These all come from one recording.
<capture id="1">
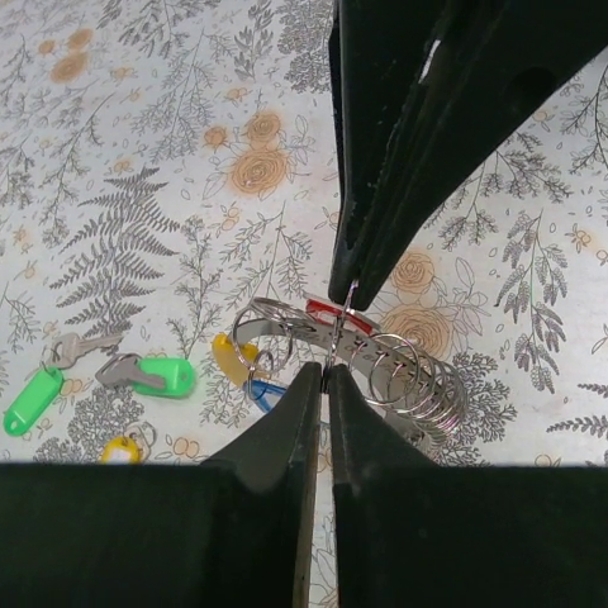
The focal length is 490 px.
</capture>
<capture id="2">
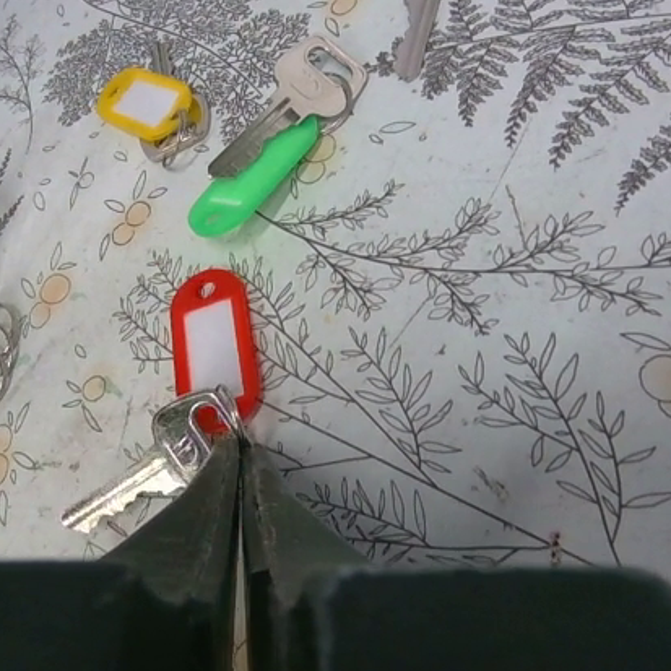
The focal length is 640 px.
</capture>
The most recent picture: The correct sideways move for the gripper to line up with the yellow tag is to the left.
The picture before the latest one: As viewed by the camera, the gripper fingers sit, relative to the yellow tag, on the right.
